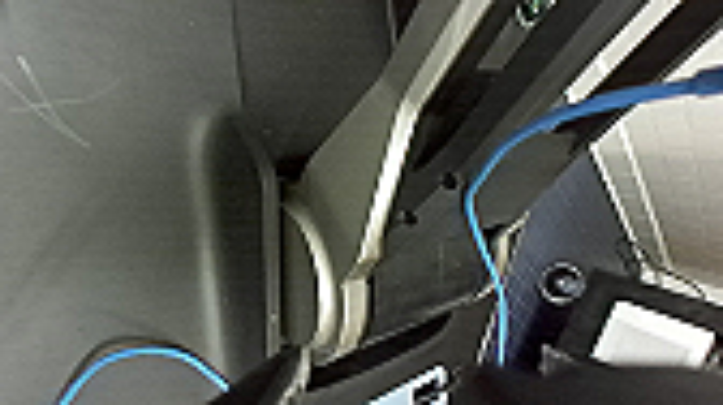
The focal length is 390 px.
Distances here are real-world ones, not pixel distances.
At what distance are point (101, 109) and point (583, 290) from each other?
1278 mm

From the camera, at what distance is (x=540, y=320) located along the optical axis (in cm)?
134.9

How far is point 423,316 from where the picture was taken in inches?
11.16

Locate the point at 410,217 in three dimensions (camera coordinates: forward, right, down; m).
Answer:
(0.203, 0.029, 0.002)

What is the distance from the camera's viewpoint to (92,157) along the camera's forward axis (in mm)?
226

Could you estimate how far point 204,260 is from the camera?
26.6 centimetres

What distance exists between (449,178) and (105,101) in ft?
0.674

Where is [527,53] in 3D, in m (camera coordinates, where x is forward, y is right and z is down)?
(0.153, 0.068, -0.064)

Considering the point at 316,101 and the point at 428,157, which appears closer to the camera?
the point at 428,157

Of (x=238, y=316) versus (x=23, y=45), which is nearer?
(x=23, y=45)

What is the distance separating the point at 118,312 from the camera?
0.239 meters

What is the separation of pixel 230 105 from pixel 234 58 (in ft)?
0.112

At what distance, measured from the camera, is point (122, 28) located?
0.760ft

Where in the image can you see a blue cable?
(471, 217)

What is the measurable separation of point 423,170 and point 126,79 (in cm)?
18.9

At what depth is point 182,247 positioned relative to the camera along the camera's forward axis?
0.258m

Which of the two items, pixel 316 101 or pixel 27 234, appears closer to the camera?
pixel 27 234

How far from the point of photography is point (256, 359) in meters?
0.279
